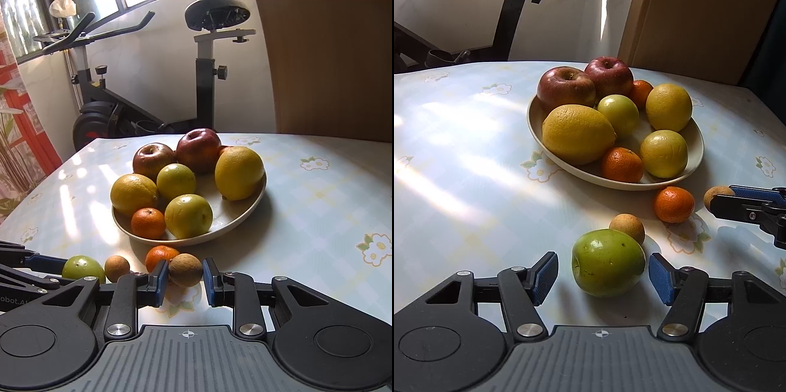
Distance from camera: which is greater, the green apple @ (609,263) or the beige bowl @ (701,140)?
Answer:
The beige bowl.
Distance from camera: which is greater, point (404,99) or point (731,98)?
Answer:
Point (731,98).
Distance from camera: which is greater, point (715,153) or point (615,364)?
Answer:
Point (715,153).
